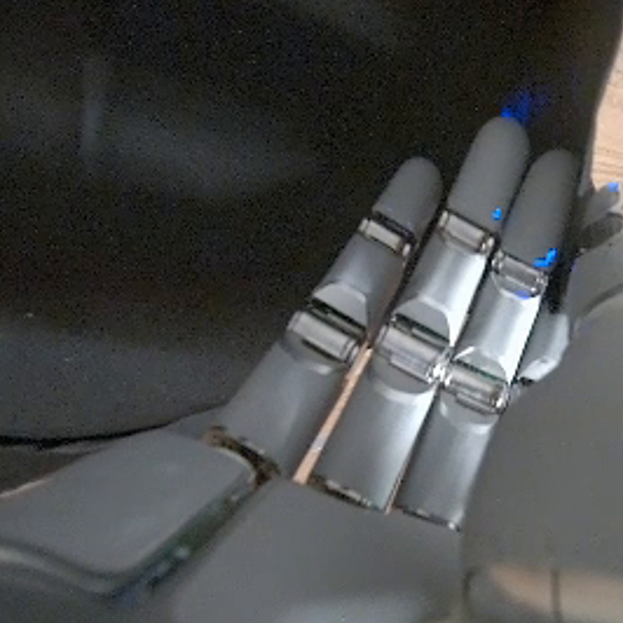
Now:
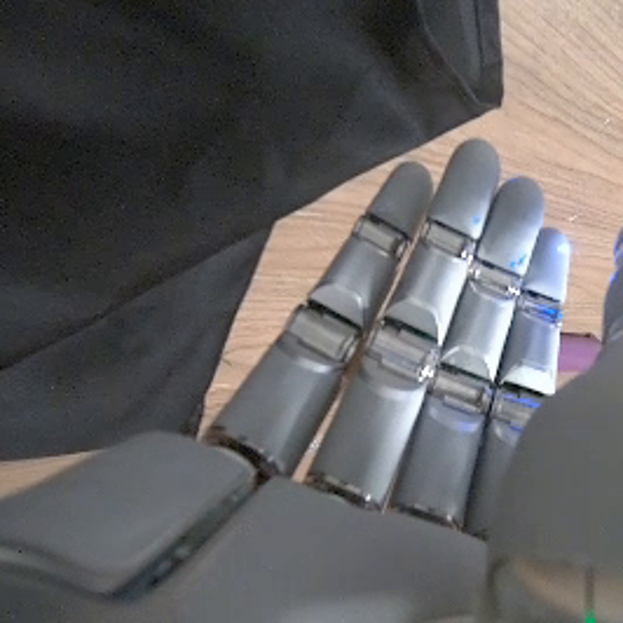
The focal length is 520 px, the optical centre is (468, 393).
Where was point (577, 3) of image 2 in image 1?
out of view
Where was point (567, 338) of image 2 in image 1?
out of view
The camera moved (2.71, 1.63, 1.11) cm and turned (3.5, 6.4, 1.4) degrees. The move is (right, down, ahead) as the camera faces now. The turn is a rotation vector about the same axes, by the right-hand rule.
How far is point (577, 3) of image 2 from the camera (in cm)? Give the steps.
In image 1: out of view, so can't triangulate
Estimated depth ≈ 25.4 cm
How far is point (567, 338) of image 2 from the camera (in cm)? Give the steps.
In image 1: out of view, so can't triangulate
Estimated depth ≈ 53.5 cm
